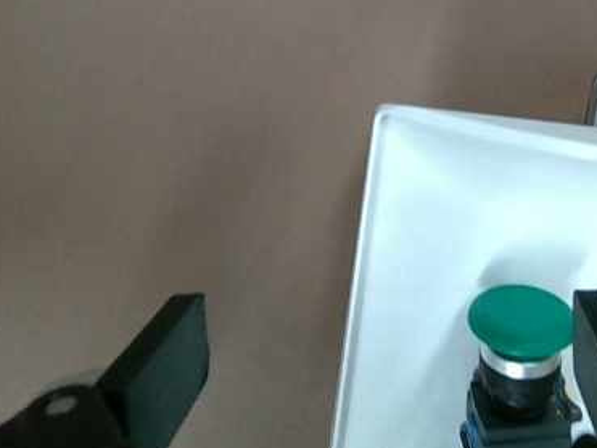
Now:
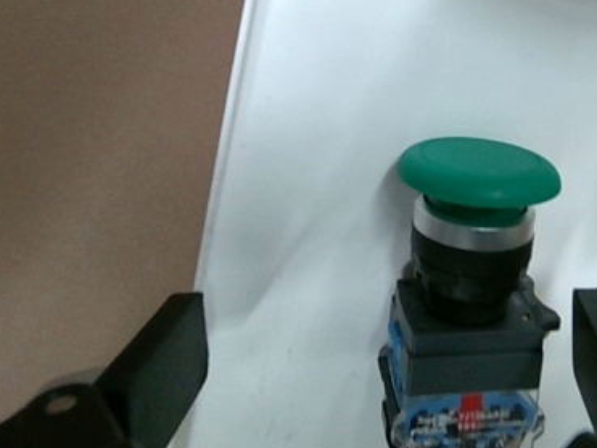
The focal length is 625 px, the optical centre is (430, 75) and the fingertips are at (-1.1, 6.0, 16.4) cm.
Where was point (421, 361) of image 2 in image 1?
[491, 447]
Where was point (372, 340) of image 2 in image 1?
[455, 419]
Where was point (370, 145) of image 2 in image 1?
[450, 294]
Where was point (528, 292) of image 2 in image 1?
[561, 391]
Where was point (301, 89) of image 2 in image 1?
[401, 262]
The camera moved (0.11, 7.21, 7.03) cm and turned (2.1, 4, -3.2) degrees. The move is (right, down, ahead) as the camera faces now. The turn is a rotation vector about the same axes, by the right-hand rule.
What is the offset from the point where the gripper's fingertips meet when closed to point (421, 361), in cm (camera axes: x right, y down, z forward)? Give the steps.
Same point in image 1: (491, 447)
Lens distortion: small
Without the rotation = (491, 447) rotated by (-2.1, -4, 3.2) degrees = (426, 479)
Parallax in y = 479 − 361 = 118 px
Pixels from centre = 479 − 75 = 404 px
Depth = (focal length × move down − pixels from centre × move ahead) / parallax = (625 × 7.21 − 404 × 7.03) / 118 = (4506.25 − 2840.12) / 118 = 1666.13 / 118 = 14.1 cm
Right of the camera = (x − centre x) × depth / focal length = (421 − 430) × 14.1 / 625 = -0.2 cm
Down from the camera = (y − centre y) × depth / focal length = (361 − 75) × 14.1 / 625 = 6.5 cm
Offset = (right, down, depth) − fingertips = (-0.2, 6.5, 14.1) − (-1.1, 6.0, 16.4) = (0.9, 0.5, -2.3) cm
Between the fingers? yes
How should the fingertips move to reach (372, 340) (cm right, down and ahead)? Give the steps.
Same point in image 1: (455, 419)
Lens distortion: small
Without the rotation = (455, 419) rotated by (-2.1, -4, 3.2) degrees = (391, 449)
Parallax in y = 449 − 340 = 109 px
Pixels from centre = 449 − 75 = 374 px
Depth = (focal length × move down − pixels from centre × move ahead) / parallax = (625 × 7.21 − 374 × 7.03) / 109 = (4506.25 − 2629.22) / 109 = 1877.03 / 109 = 17.2 cm
Right of the camera = (x − centre x) × depth / focal length = (372 − 430) × 17.2 / 625 = -1.6 cm
Down from the camera = (y − centre y) × depth / focal length = (340 − 75) × 17.2 / 625 = 7.3 cm
Offset = (right, down, depth) − fingertips = (-1.6, 7.3, 17.2) − (-1.1, 6.0, 16.4) = (-0.5, 1.3, 0.8) cm
Between the fingers? maybe
